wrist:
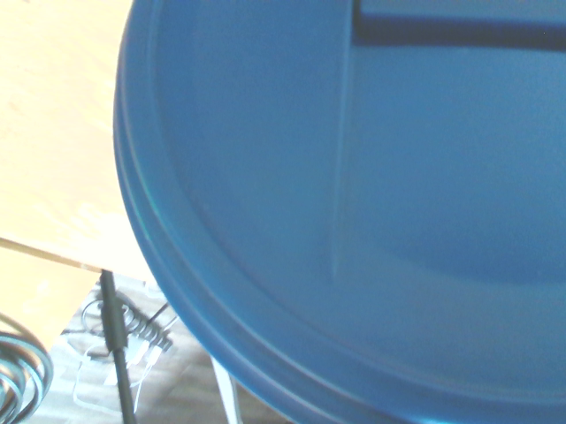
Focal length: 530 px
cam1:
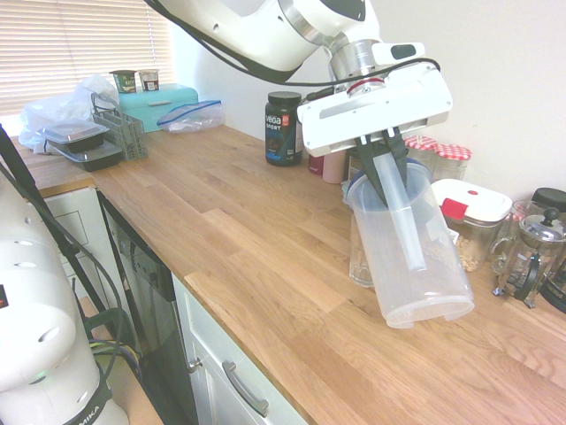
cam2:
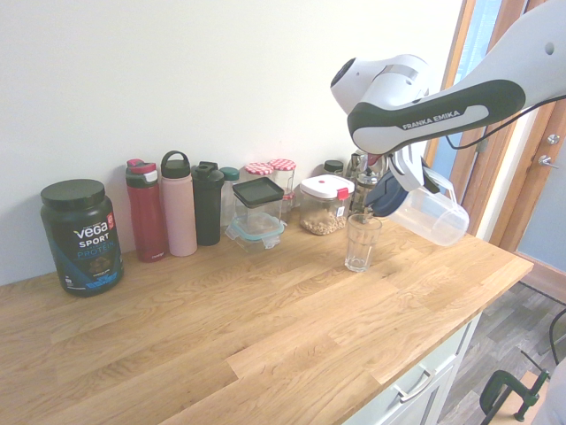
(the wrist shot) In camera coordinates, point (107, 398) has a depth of 7.3ft.
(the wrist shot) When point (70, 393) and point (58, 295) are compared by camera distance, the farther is point (70, 393).
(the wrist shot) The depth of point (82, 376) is 6.8ft.
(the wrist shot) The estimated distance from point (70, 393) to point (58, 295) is 5.8ft.
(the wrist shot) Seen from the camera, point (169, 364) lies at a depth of 7.1ft.
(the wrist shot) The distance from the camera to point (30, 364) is 2.0ft.
